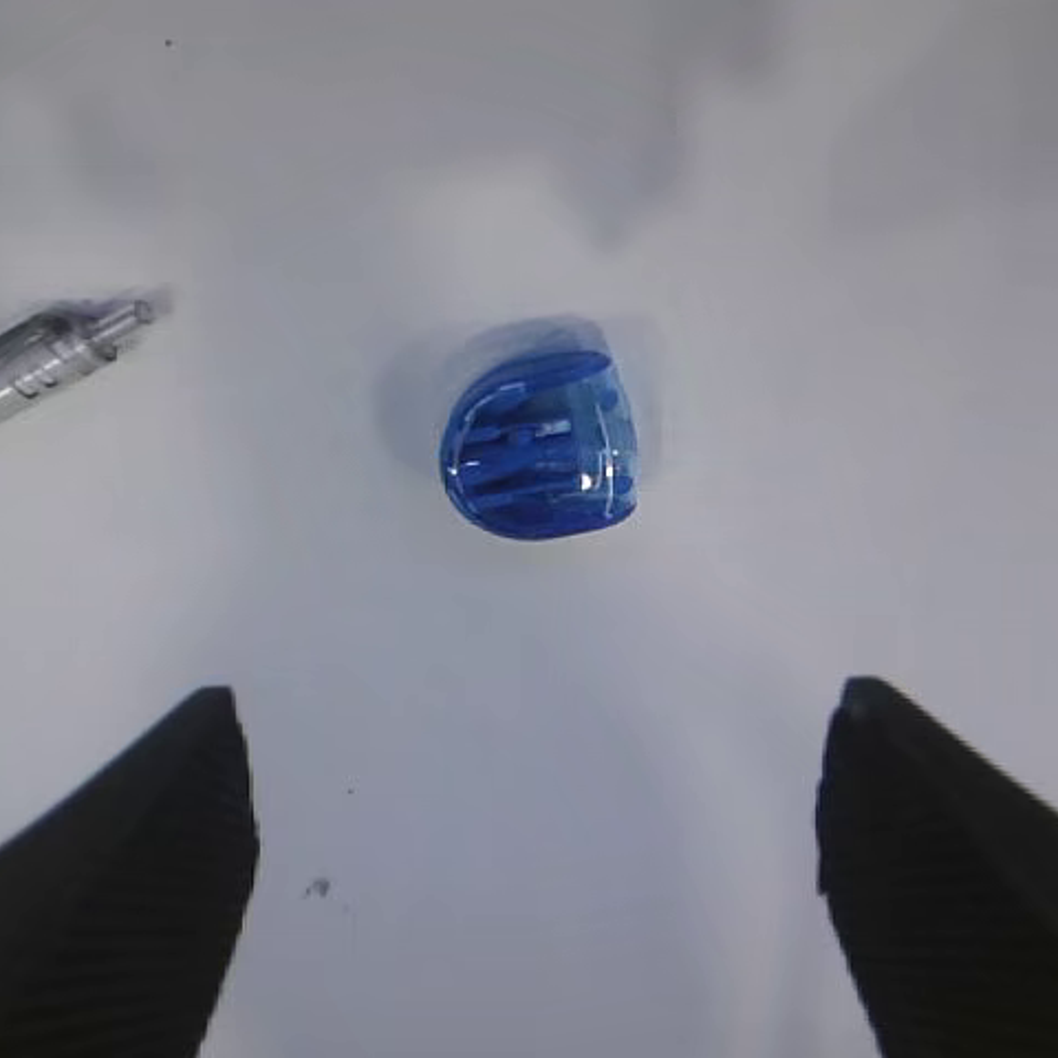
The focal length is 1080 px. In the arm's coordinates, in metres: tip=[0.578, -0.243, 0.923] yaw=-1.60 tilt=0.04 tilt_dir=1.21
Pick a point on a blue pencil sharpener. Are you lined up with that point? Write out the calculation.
Blue pencil sharpener: pixel (541, 452)
Going straight down, the gripper lands at: (541, 399)
Error right in the image ≈ -0.001 m
Error up in the image ≈ -0.011 m
Image right, in the arm's axes = (cos(yaw), sin(yaw)) = (cos(-1.60), sin(-1.60)) = (-0.029, -1.000)
Image up, in the arm's axes = (-sin(yaw), cos(yaw)) = (1.000, -0.029)
Move = error right × image right + error up × image up = -0.001 × (-0.029, -1.000) + (-0.011) × (1.000, -0.029) = (-0.011, 0.001) m
New position = tip + move = (0.578, -0.243) + (-0.011, 0.001) = (0.567, -0.242) m
Length of the move = √((-0.011)² + 0.001²) = 0.011 m
Lined up (within 0.02 m)? 0.011 < 0.02, so yes
